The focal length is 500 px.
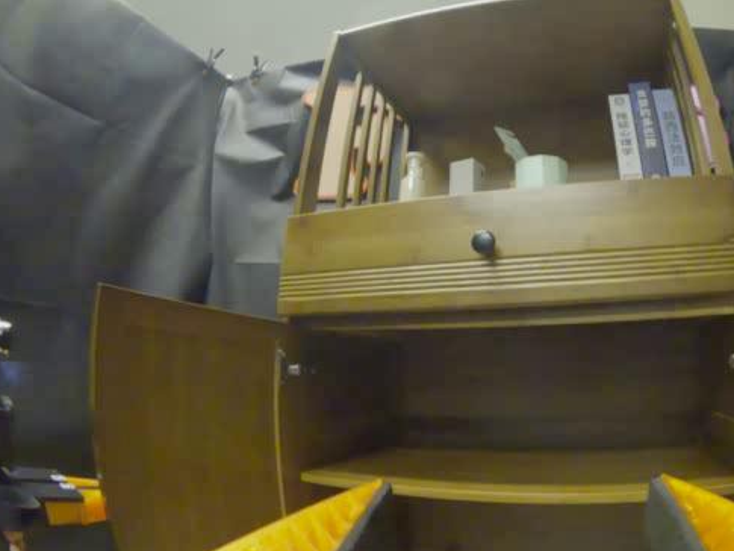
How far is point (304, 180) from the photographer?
655mm

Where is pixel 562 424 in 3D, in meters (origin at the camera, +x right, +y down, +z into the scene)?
(0.322, 0.294, 0.745)

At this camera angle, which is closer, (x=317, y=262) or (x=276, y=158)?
(x=317, y=262)

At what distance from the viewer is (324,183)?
33.59 inches

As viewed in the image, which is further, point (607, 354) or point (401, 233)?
point (607, 354)

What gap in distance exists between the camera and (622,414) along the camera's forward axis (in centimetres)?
69.7

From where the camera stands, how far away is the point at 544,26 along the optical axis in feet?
2.168

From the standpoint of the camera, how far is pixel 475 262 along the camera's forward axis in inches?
19.32

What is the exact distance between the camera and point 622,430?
0.691 meters

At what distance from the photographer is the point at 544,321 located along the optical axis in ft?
1.499

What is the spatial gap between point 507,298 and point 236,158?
0.760 m

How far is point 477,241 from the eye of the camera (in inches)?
19.13

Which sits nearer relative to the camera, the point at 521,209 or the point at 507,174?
the point at 521,209

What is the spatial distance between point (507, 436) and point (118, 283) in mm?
732

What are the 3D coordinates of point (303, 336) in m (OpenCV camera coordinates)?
(-0.090, 0.093, 0.662)

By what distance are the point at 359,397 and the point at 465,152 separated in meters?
0.555

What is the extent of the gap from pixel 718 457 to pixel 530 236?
1.447ft

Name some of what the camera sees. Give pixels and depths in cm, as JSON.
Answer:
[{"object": "brown shoe cabinet", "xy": [518, 256], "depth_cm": 47.2}]
